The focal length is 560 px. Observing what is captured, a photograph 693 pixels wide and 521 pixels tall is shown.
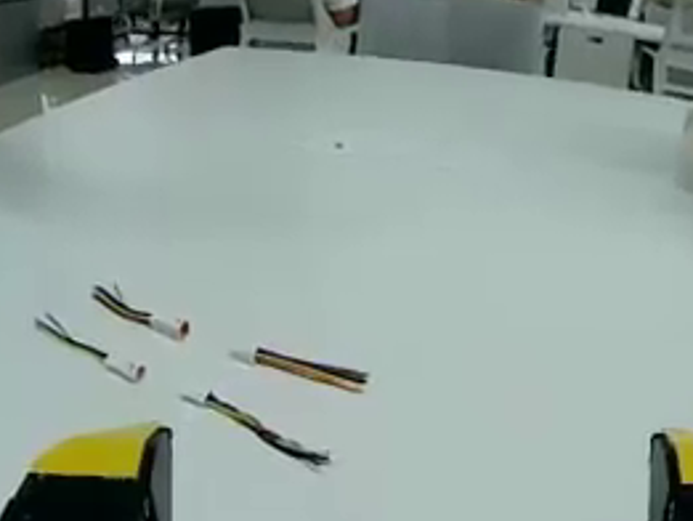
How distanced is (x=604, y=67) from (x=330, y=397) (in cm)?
287.7

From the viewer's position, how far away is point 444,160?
626 mm

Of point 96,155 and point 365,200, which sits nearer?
point 365,200

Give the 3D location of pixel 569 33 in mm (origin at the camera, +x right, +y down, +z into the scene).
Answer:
(1167, -1182, 2610)

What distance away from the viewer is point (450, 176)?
23.19 inches

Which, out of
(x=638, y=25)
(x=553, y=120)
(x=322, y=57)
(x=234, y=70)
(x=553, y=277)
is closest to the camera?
(x=553, y=277)

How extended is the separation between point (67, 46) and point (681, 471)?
17.747 feet

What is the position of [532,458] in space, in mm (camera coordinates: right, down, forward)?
(92, 104, 264)

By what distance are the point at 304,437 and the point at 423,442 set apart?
0.200ft

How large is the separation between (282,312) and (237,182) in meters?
0.228

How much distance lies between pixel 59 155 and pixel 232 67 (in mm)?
535

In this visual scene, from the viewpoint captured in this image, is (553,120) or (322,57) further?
(322,57)

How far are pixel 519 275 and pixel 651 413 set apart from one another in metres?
0.163

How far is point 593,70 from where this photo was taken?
2639 millimetres

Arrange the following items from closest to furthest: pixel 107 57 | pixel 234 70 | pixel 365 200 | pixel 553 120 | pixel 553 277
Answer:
pixel 553 277, pixel 365 200, pixel 553 120, pixel 234 70, pixel 107 57

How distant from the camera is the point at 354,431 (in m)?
0.284

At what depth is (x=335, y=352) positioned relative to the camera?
34.0cm

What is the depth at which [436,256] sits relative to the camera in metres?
0.441

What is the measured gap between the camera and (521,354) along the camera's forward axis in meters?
0.336

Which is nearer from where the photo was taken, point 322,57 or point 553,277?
point 553,277

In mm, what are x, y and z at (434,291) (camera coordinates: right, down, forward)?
(62, 22, 398)

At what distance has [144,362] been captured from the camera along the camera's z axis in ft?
1.062

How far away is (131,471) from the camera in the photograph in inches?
3.47
